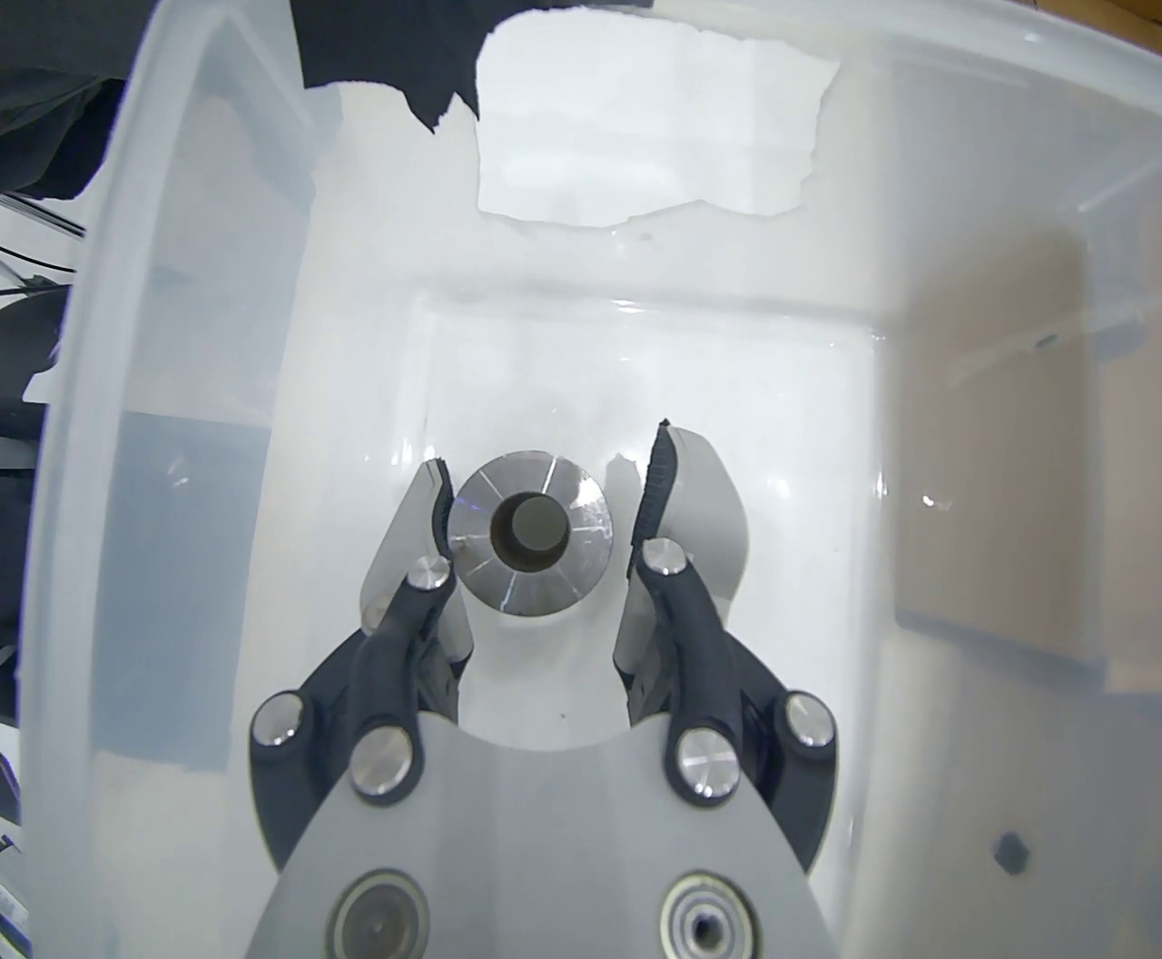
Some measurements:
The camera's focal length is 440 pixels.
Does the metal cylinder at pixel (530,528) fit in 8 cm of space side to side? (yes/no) yes
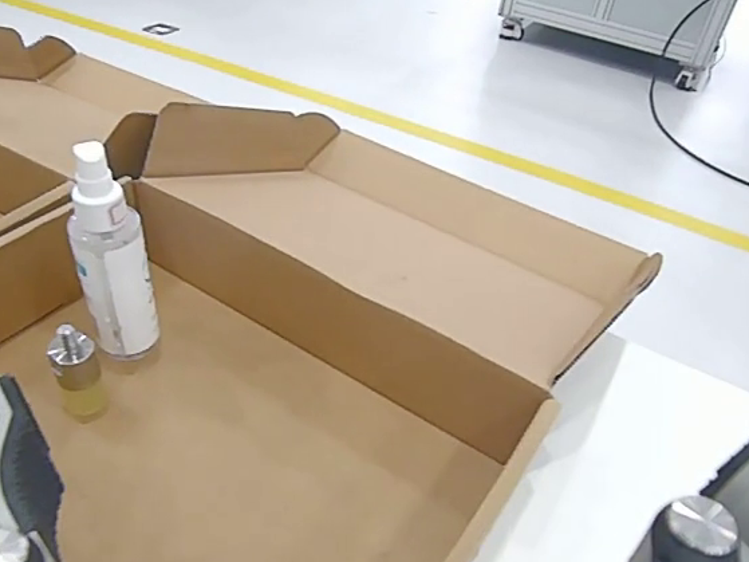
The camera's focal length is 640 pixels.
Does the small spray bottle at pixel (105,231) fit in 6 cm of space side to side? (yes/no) yes
